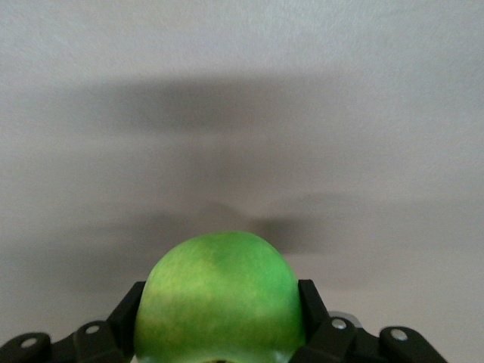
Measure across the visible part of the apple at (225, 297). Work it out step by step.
Actual size ≈ 6.9 cm
Opposite edges: (141, 297), (299, 297)
Size in the image = 299 - 141 = 158 px
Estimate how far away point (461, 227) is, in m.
0.197
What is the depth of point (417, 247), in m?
0.205
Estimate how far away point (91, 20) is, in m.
0.162
